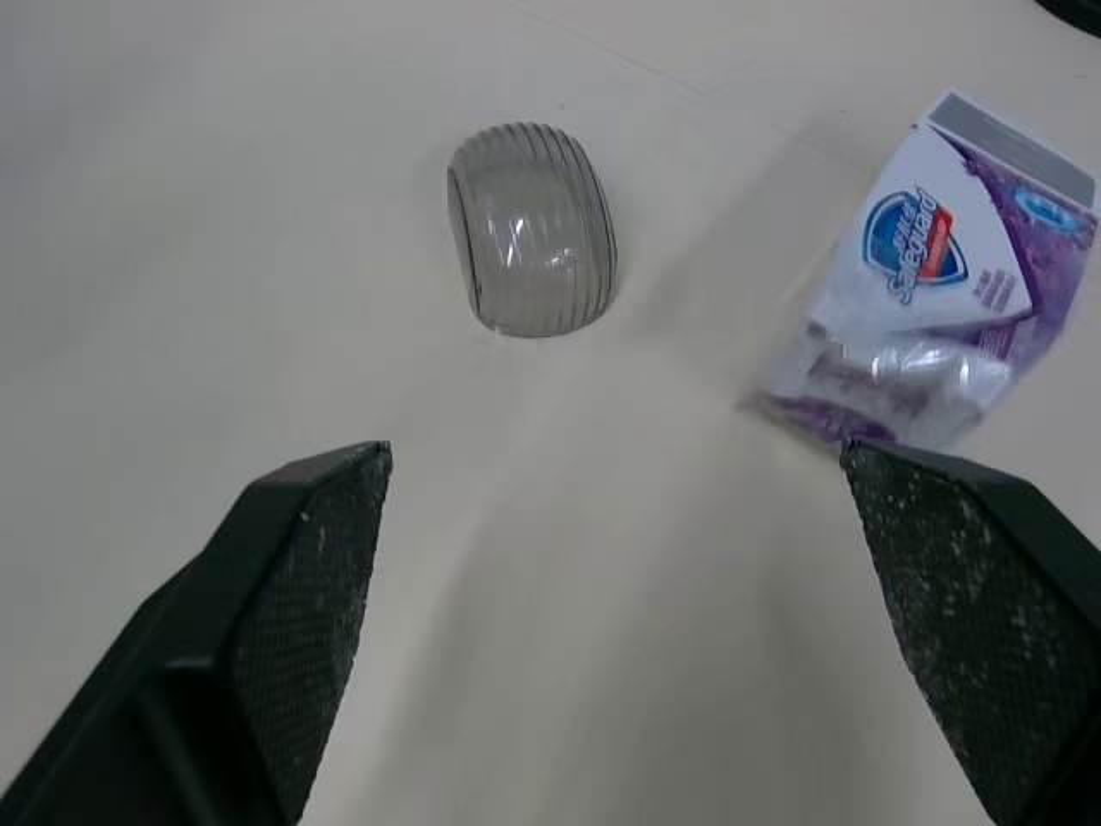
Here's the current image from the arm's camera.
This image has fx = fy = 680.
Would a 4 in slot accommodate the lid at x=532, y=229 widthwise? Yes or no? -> Yes.
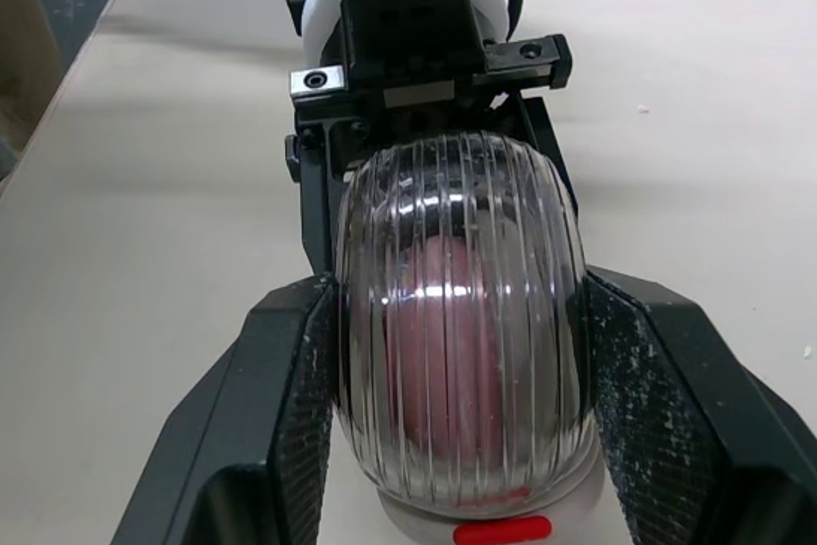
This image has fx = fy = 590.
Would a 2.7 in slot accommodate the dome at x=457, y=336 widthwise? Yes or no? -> Yes.
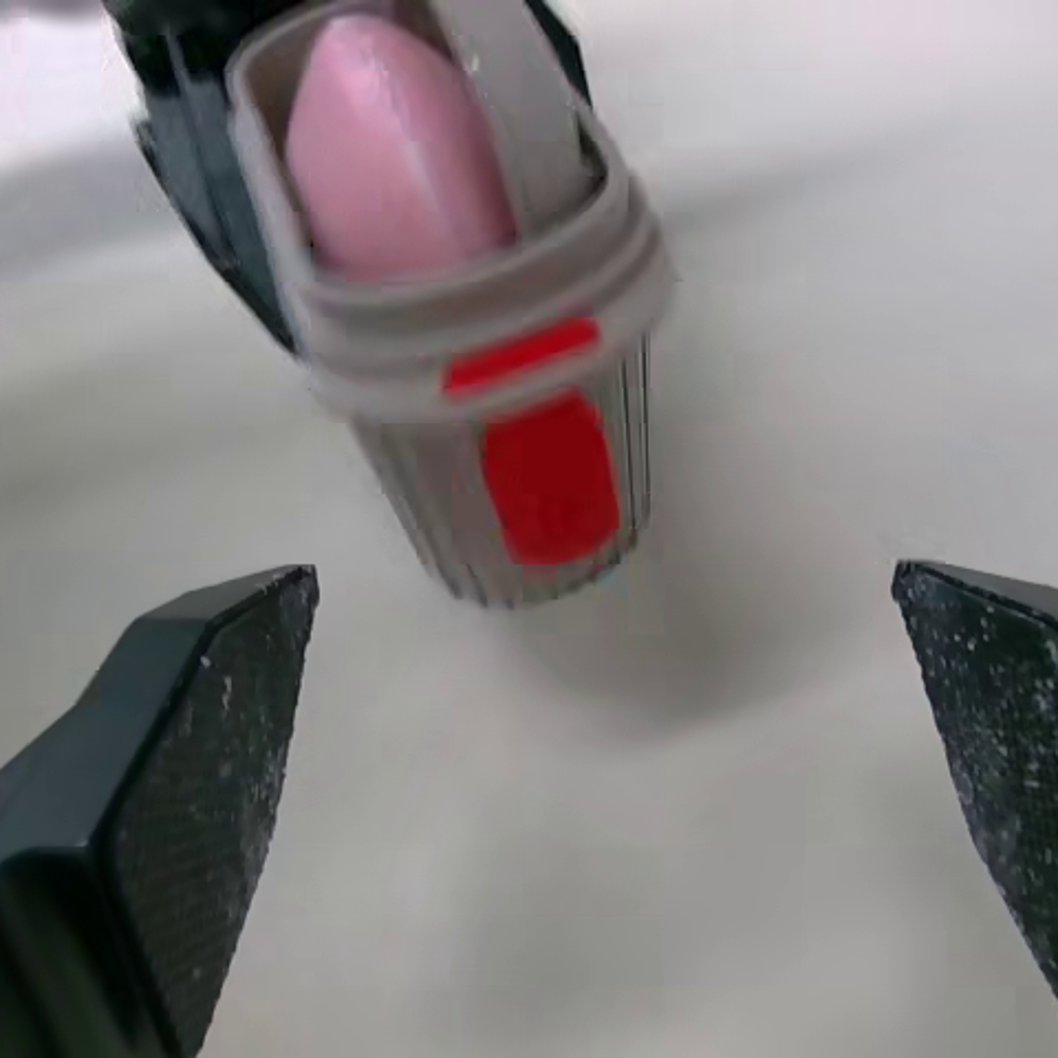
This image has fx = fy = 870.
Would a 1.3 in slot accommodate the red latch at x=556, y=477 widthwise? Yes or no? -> Yes.
